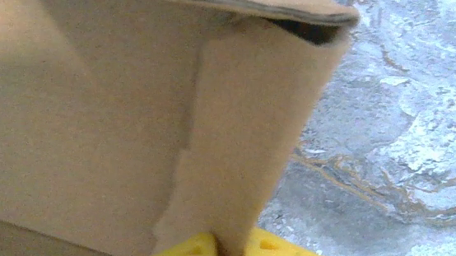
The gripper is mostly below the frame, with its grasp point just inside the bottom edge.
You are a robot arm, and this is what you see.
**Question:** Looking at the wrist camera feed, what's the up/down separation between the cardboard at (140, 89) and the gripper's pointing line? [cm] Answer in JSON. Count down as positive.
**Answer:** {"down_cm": -3.8}

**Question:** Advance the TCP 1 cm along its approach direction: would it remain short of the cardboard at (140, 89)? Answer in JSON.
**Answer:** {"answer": true}

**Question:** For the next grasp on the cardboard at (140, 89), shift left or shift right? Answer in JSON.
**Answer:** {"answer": "left"}

